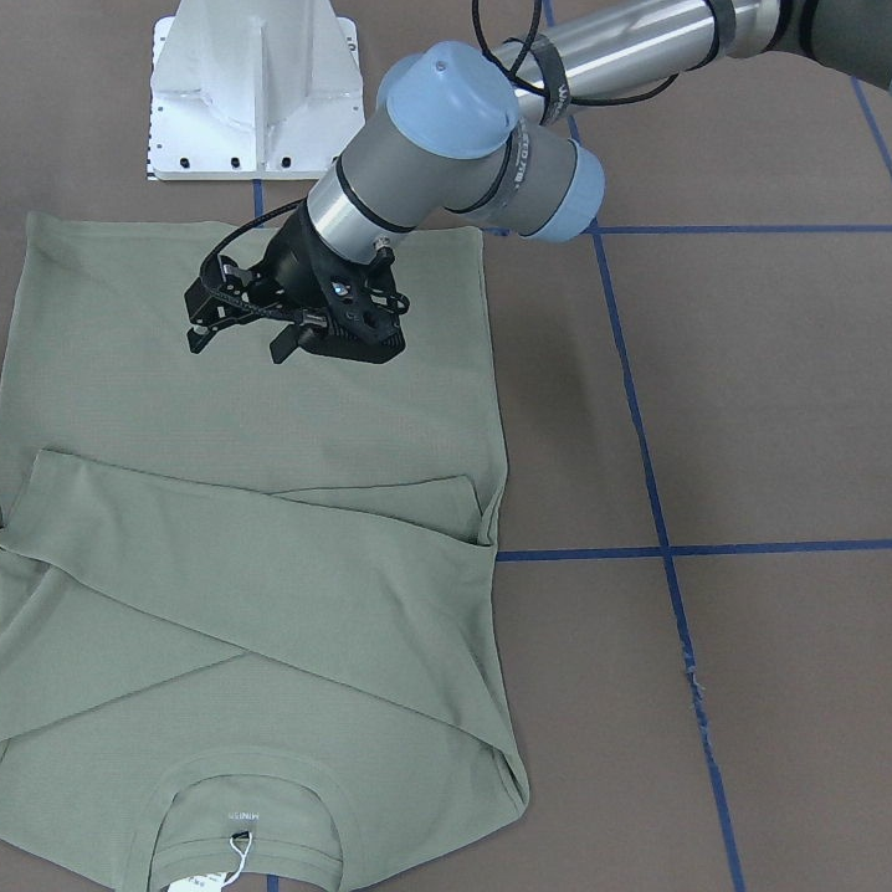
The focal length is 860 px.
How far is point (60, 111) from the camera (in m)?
1.065
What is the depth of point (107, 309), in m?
0.941
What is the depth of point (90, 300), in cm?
94.9
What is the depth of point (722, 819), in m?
0.755
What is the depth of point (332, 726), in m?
0.772
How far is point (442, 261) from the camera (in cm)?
99.0
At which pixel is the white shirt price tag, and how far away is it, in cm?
(204, 881), 71.4 cm
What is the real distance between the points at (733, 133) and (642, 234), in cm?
23.1
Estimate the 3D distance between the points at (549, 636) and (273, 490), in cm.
30.2
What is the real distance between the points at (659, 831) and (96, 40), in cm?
111.5
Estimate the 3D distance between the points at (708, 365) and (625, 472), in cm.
17.9
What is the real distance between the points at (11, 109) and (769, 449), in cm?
97.1
